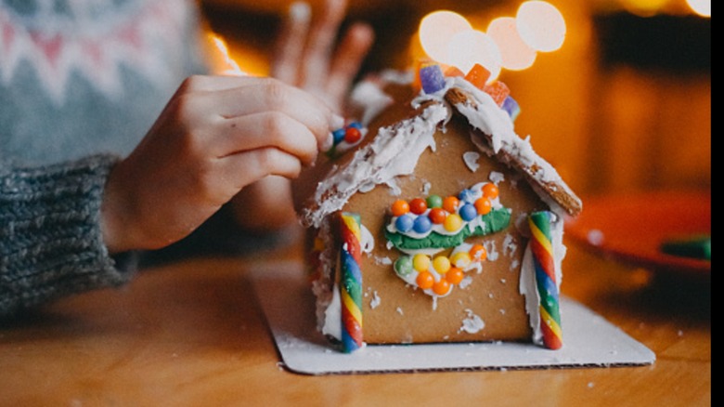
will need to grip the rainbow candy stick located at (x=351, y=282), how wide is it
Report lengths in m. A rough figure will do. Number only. 0.01
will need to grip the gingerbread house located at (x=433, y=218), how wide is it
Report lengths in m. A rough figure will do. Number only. 0.14
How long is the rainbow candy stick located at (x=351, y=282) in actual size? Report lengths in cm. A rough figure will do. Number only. 7
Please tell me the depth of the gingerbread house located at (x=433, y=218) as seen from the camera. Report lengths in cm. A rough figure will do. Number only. 57
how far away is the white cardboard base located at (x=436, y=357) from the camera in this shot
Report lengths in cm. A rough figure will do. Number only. 57
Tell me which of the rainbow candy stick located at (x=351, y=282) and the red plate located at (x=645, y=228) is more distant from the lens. red plate
